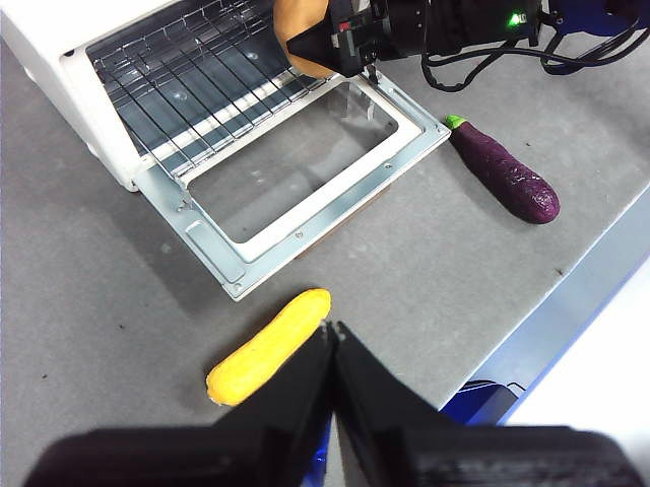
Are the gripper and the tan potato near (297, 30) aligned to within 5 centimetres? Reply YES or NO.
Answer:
NO.
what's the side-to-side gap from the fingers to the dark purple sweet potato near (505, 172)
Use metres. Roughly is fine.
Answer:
0.18 metres to the right.
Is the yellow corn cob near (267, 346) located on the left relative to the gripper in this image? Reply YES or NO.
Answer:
YES.
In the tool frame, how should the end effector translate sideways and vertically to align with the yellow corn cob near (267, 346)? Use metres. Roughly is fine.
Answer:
0.06 metres to the left, then 0.15 metres down.
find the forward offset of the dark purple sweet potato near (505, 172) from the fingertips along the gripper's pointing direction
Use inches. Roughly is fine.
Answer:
Roughly 15 inches.
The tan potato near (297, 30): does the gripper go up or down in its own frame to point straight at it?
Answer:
Up.
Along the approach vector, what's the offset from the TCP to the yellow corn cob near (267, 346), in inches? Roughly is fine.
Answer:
Roughly 9 inches.
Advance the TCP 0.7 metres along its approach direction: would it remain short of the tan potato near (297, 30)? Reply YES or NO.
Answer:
NO.
